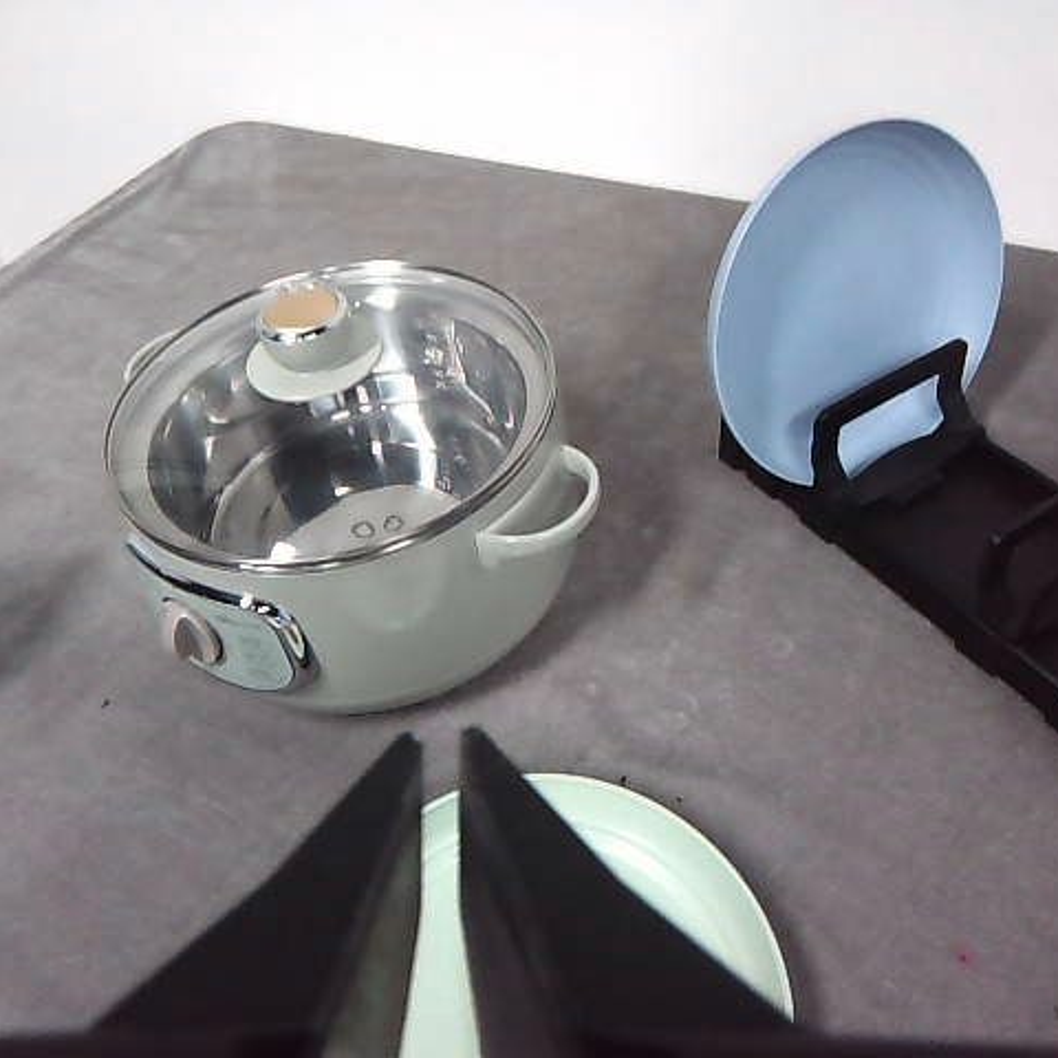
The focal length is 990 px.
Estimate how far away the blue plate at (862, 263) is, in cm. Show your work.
Actual size ≈ 19.1 cm
Edges: (715, 378), (992, 197)
Size in pixels = √((992 − 715)² + (378 − 197)²) = 331 px
Depth = focal length × actual size ÷ size in pixels = 990 × 19.1 ÷ 331 = 57.1 cm
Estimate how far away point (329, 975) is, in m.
0.063
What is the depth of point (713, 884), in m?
0.440
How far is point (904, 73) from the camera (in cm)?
71.1
